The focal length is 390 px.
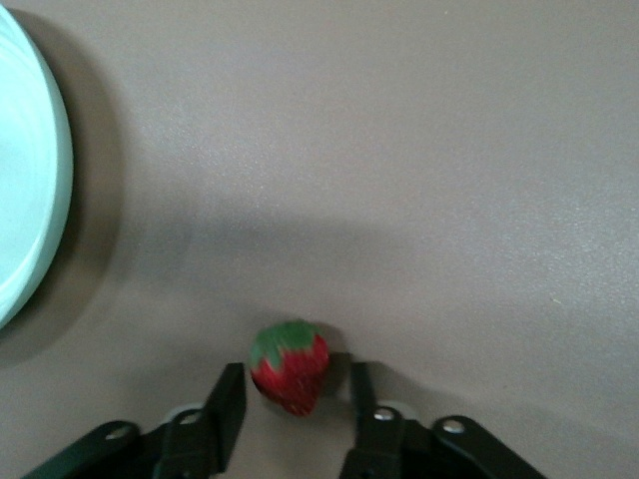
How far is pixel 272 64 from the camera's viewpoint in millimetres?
171

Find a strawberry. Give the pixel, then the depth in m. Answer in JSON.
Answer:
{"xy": [290, 367], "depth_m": 0.143}

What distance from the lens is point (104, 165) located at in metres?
0.188

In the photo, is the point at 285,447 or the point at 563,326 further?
the point at 285,447

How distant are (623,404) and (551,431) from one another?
0.088 ft

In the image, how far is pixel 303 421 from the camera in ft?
0.540

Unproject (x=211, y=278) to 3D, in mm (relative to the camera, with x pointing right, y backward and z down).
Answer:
(-50, -175, 17)

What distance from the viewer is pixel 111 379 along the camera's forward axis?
0.185m

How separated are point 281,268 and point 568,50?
0.142 meters

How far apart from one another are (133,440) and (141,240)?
100 mm

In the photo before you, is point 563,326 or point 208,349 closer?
point 563,326

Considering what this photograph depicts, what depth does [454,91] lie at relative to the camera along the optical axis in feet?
0.507

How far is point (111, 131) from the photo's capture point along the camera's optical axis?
18.8 centimetres

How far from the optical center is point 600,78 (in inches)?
5.67

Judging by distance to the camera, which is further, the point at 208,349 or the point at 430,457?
the point at 208,349

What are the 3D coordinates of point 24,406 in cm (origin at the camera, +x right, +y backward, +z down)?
(-15.2, -19.5, 8.5)

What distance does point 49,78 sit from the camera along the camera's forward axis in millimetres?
172

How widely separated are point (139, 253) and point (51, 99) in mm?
78
